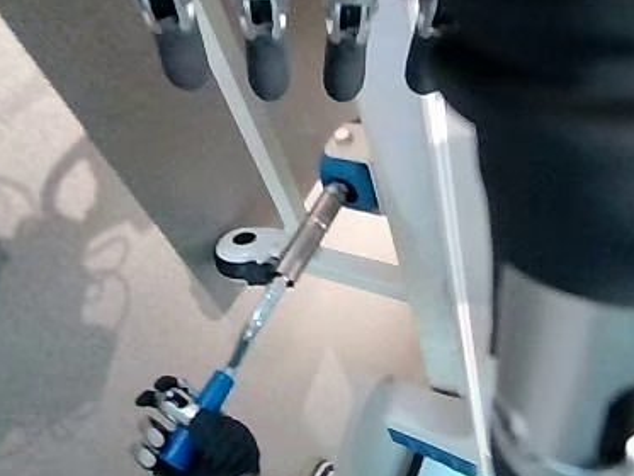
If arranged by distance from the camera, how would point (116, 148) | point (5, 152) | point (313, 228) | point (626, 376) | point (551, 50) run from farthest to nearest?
point (116, 148)
point (5, 152)
point (313, 228)
point (626, 376)
point (551, 50)

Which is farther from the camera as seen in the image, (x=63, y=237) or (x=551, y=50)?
(x=63, y=237)

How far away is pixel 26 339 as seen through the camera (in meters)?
0.628

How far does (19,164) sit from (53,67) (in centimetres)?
11.3

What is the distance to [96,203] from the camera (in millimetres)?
670

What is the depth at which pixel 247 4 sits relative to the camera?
0.165 metres

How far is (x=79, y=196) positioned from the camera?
64.9 cm

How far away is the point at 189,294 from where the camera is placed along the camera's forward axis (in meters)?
0.827

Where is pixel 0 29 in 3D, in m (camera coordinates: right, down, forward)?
(-0.315, -0.207, 0.551)

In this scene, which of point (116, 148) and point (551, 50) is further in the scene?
point (116, 148)

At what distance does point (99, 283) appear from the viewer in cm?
69.1

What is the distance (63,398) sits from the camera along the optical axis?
2.234 feet

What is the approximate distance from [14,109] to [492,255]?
2.017 ft

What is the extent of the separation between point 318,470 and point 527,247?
52.20 inches

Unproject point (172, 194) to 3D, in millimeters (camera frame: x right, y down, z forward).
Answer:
(-206, -61, 768)

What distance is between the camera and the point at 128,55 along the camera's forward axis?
2.205 feet

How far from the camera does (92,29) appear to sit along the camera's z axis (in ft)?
2.063

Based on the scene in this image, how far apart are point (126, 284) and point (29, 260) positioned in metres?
0.135

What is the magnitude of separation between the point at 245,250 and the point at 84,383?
28.6 centimetres

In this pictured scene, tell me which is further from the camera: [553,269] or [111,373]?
[111,373]

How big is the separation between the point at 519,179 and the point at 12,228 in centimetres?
63.7

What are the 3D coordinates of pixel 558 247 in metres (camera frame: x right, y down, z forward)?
(0.033, 0.001, 0.071)

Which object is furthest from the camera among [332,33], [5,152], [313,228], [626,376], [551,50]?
[5,152]
